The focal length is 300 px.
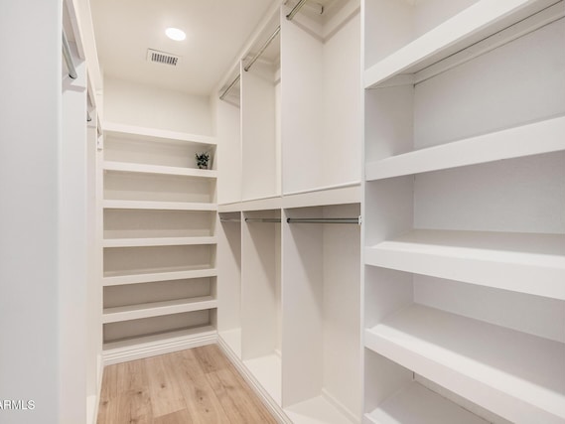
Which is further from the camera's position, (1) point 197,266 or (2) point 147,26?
(1) point 197,266

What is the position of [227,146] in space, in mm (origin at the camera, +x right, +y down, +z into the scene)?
(-539, -647, 2917)

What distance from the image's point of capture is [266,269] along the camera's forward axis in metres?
2.43

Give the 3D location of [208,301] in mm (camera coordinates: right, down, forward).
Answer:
(-718, 860, 2848)

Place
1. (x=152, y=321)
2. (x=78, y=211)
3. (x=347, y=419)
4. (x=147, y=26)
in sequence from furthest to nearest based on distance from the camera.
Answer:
(x=152, y=321) > (x=147, y=26) > (x=347, y=419) > (x=78, y=211)

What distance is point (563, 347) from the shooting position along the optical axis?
79 centimetres

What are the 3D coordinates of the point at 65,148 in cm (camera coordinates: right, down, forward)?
(-100, -29, 136)

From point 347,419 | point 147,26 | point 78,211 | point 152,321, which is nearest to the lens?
point 78,211

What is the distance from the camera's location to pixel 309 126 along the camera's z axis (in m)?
1.80

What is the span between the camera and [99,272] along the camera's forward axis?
2308 millimetres

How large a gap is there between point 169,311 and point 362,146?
233 centimetres

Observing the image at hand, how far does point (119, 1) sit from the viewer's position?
70.6 inches

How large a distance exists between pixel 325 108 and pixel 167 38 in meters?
1.31

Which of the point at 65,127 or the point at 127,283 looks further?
the point at 127,283

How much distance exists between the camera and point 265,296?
7.96 feet

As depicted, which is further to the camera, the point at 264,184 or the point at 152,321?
the point at 152,321

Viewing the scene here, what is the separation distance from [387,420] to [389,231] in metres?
0.67

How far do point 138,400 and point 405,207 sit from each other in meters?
2.08

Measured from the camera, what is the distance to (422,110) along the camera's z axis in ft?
3.92

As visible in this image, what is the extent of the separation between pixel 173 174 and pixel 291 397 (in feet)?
6.72

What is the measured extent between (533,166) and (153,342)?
2937mm

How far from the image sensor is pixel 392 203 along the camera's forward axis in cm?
116

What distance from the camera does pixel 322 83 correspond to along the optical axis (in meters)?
1.86
